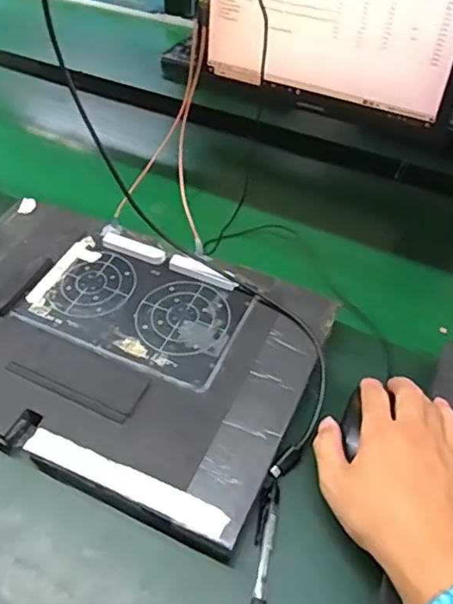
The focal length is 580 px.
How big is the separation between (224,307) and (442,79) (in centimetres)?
40.6

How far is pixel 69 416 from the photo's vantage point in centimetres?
49.5

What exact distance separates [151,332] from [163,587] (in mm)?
210

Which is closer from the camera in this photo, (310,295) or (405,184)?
(310,295)

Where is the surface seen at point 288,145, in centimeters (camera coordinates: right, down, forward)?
(9.9, -24.9, 91.2)

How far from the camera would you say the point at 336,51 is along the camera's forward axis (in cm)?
74.1

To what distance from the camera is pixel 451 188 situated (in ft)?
2.672

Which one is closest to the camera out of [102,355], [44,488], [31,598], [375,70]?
[31,598]

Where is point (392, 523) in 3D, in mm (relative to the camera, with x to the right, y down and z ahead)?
(111, 147, 409)

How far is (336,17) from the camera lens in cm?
71.8

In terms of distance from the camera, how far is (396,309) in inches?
33.82

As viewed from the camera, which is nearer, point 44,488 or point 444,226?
point 44,488

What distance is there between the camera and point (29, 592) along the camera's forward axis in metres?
0.433

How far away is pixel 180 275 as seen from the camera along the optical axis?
60.2 cm

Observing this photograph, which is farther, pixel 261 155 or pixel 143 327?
pixel 261 155

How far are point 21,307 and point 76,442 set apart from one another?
0.159 metres

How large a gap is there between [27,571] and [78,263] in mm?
289

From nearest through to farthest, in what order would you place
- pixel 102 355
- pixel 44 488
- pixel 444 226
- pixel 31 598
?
pixel 31 598 < pixel 44 488 < pixel 102 355 < pixel 444 226

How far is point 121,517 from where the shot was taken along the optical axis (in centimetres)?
47.0

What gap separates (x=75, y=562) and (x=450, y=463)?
283mm

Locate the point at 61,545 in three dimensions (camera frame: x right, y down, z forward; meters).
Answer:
(-0.124, 0.182, 0.454)

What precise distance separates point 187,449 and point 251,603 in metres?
0.116

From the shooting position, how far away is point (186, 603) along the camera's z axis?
17.00 inches
